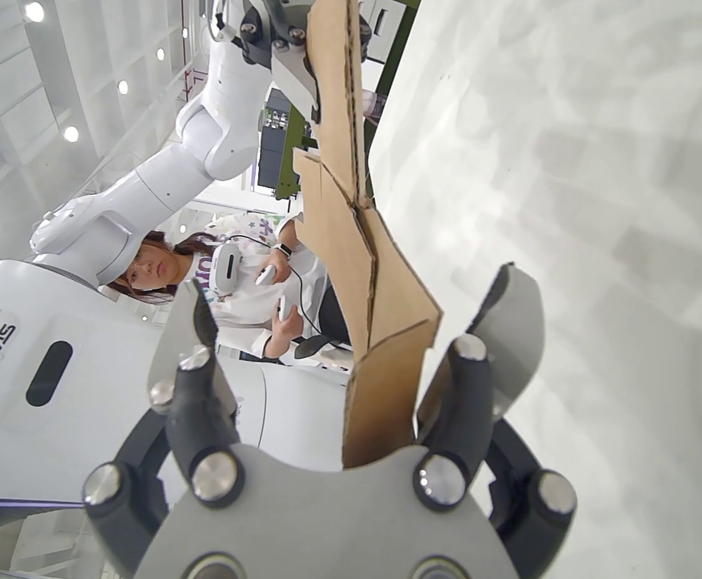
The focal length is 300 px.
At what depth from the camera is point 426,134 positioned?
1.266 ft

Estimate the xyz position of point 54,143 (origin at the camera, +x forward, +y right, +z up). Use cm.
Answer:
(361.4, -405.6, 197.6)

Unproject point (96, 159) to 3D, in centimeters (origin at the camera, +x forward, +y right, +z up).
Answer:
(433.8, -404.3, 205.2)

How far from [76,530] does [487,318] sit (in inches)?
235.29

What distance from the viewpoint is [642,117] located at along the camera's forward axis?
0.140 metres

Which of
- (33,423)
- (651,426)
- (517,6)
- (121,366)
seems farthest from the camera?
(121,366)

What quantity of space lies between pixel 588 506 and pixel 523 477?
13.4 cm

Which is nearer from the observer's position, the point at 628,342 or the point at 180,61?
the point at 628,342

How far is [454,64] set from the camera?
0.323 m

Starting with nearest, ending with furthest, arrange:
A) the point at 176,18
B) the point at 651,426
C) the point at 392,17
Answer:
the point at 651,426
the point at 392,17
the point at 176,18

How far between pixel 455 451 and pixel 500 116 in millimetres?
286

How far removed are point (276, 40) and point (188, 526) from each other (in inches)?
8.78

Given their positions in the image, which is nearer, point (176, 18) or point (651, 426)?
point (651, 426)

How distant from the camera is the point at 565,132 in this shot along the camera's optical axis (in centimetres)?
18.7

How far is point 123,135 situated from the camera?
4664 millimetres

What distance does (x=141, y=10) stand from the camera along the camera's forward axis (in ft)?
13.173

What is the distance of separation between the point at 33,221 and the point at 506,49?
5.648m

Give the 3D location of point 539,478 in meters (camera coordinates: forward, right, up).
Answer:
(0.073, 0.046, -0.046)

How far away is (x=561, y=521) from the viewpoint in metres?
0.066

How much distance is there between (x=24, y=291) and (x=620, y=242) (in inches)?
21.57

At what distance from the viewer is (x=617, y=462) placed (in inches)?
5.72

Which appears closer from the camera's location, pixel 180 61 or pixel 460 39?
pixel 460 39

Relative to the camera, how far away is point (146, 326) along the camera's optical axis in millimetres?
404
